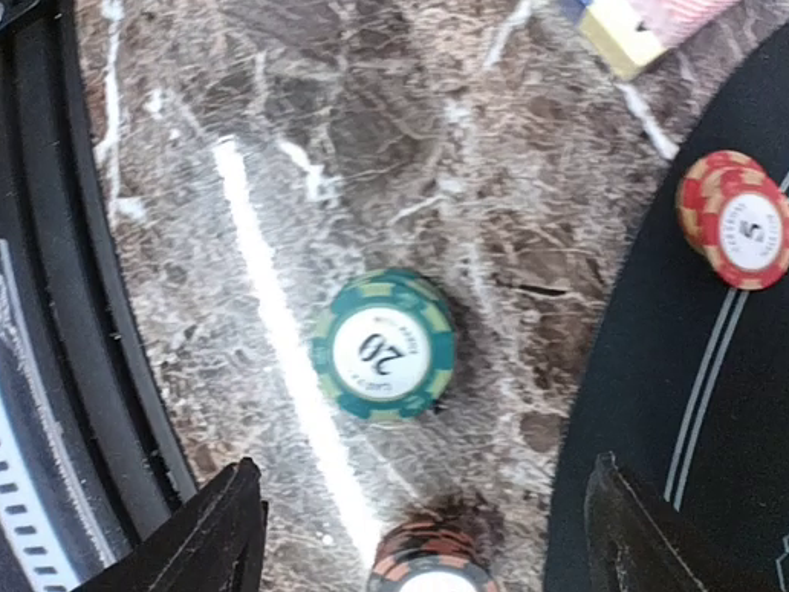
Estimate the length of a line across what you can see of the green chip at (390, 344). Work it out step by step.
Real size ≈ 3.9 cm
Endpoints: (312, 344), (453, 344)
Apparent size = 453 - 312 = 141 px
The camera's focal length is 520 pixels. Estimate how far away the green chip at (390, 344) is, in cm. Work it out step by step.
Depth = focal length · real size / apparent size = 520 · 3.9 / 141 = 14.4 cm
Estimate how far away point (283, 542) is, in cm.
16.7
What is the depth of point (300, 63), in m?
0.180
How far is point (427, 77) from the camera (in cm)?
17.8
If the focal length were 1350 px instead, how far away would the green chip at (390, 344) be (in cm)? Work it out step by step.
Depth = focal length · real size / apparent size = 1350 · 3.9 / 141 = 37.3 cm
